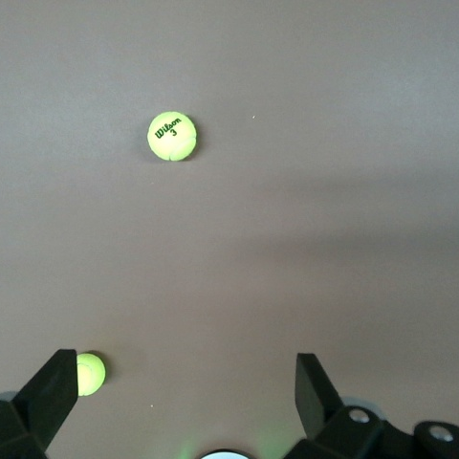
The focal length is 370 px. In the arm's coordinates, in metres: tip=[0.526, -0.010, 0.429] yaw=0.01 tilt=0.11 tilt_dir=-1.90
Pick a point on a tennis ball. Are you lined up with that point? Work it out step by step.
Tennis ball: pixel (172, 136)
Spot straight below the gripper: (213, 221)
Offset right in the image ≈ -0.052 m
Offset up in the image ≈ 0.129 m
Image right, in the arm's axes = (cos(yaw), sin(yaw)) = (cos(0.01), sin(0.01)) = (1.000, 0.010)
Image up, in the arm's axes = (-sin(yaw), cos(yaw)) = (-0.010, 1.000)
Move = offset right * image right + offset up * image up = -0.052 * (1.000, 0.010) + 0.129 * (-0.010, 1.000) = (-0.053, 0.128) m
Goal = tip + move = (0.526, -0.010) + (-0.053, 0.128) = (0.473, 0.118) m
Distance to move = sqrt((-0.053)^2 + 0.128^2) = 0.139 m
Lined up (within 0.02 m)? 0.139 >= 0.02, so no
